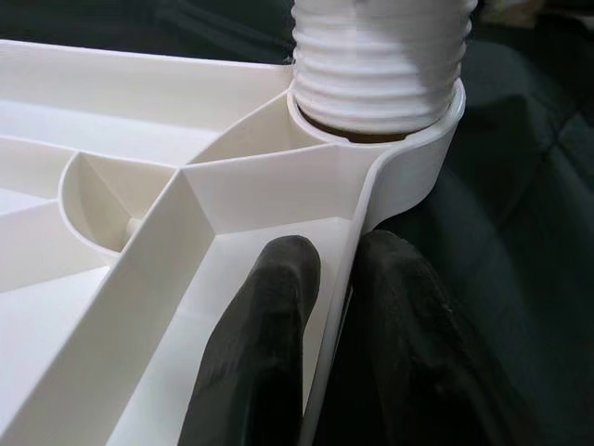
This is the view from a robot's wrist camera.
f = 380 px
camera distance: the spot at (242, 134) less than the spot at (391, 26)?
no
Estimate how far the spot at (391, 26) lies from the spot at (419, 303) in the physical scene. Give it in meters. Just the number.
0.071
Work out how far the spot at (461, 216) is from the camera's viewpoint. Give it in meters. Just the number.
0.149
